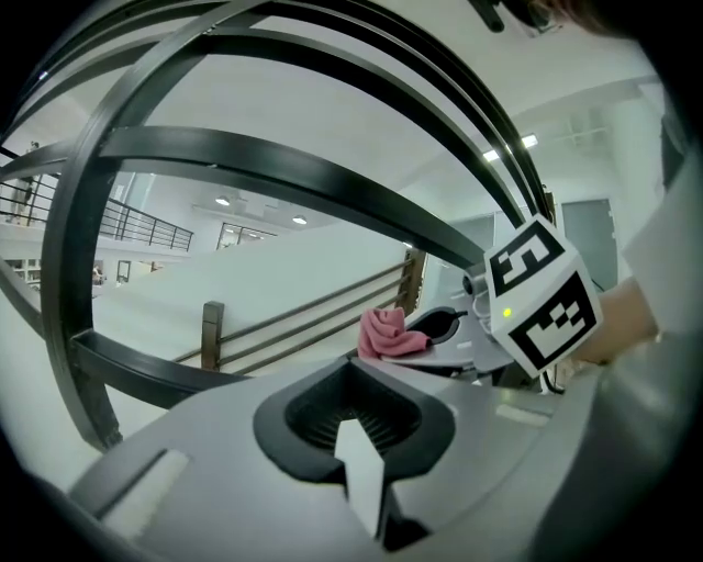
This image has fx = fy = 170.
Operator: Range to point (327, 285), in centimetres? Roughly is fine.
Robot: around 151 cm
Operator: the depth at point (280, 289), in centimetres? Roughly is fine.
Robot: around 136 cm
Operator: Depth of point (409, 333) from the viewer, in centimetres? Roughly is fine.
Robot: around 15 cm
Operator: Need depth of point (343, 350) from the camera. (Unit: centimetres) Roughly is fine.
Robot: around 156 cm
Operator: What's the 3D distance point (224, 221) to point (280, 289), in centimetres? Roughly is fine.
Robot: around 647 cm
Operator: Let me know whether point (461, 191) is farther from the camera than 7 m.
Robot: nope
